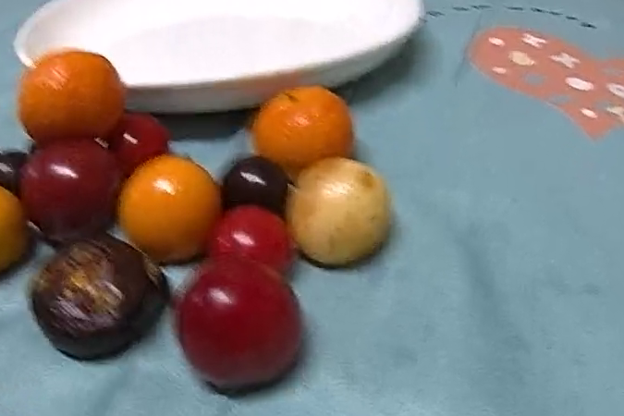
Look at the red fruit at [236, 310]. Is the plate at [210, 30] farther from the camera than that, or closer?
Farther.
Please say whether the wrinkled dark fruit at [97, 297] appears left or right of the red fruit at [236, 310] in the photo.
Left.
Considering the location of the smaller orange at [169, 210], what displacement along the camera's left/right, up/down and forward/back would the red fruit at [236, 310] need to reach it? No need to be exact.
0.03 m left, 0.03 m up, 0.04 m forward.
